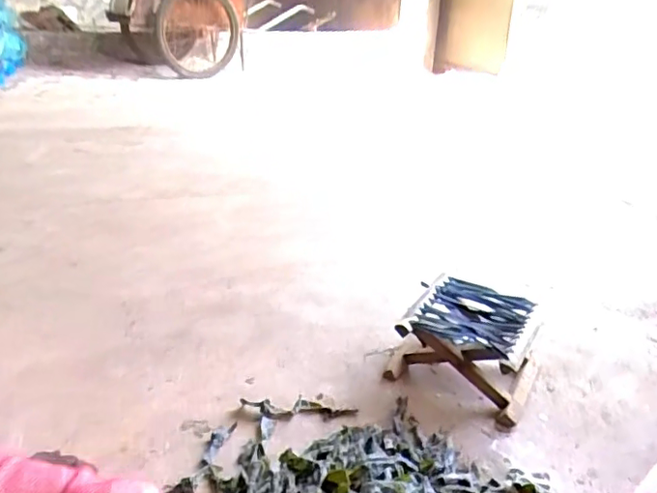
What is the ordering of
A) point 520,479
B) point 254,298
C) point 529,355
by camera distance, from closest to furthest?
point 520,479 < point 529,355 < point 254,298

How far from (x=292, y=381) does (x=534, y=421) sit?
17.95 inches

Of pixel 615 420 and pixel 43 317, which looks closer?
pixel 615 420

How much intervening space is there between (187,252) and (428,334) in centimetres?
74.6

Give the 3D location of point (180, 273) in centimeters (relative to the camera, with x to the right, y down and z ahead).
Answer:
(-40.8, 7.3, 154.0)

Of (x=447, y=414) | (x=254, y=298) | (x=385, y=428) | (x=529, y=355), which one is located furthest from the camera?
(x=254, y=298)

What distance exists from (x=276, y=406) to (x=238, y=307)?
0.34 metres

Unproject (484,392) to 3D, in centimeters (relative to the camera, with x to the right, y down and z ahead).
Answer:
(30.0, 28.2, 107.8)

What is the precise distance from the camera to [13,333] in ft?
4.14

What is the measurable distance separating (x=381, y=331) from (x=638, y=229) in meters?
1.18

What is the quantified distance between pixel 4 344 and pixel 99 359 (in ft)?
0.78

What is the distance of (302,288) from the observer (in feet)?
4.84

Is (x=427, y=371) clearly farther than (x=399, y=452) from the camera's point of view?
Yes

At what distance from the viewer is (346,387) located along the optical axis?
109.1 cm

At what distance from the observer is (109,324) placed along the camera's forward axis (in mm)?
1238

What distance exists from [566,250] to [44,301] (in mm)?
1455

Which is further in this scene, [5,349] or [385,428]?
[5,349]

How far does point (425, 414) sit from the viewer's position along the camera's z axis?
1.07 metres

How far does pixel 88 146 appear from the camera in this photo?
239.5 centimetres

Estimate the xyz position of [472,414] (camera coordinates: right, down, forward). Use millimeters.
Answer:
(269, 312, 1042)

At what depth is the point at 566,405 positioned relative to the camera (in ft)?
3.58

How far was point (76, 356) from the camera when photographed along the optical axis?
4.017 ft

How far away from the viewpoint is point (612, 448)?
101.0 centimetres
